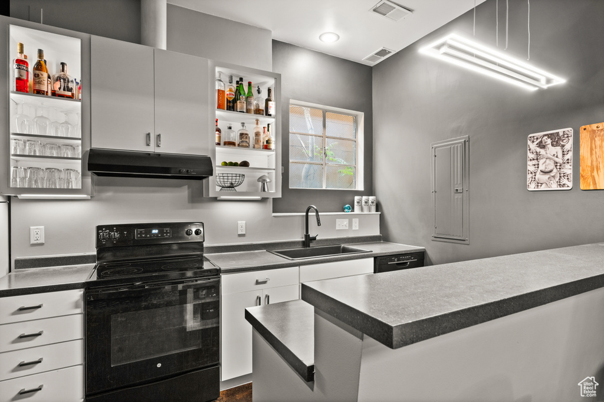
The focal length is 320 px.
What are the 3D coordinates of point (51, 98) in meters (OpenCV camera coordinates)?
(-1.69, -0.69, 2.12)

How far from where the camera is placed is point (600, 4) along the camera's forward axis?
196cm

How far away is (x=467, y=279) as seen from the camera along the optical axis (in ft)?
3.02

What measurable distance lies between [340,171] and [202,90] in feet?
6.08

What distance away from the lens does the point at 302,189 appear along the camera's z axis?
11.3 feet

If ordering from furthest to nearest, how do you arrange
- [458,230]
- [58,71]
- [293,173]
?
1. [293,173]
2. [458,230]
3. [58,71]

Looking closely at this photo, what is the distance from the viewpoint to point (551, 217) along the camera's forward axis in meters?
2.21

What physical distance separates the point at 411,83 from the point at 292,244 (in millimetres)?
2112

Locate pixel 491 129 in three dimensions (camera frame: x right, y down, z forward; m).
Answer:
(1.56, -0.58, 2.59)

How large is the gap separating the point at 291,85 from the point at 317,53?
1.70 ft

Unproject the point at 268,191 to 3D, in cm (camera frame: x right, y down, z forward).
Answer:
(-31, -8, 286)

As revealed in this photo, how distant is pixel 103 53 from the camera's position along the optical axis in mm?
2203

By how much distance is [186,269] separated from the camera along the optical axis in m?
2.13

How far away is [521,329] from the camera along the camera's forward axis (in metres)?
0.96

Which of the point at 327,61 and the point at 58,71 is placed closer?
the point at 58,71

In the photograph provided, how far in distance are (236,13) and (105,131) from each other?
5.11ft

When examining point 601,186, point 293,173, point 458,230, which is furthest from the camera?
point 293,173

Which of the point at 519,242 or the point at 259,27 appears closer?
the point at 519,242

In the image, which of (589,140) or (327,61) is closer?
(589,140)

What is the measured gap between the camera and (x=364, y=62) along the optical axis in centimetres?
375

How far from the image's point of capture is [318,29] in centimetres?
308

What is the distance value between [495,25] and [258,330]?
2924mm

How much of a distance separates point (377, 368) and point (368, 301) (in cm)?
15
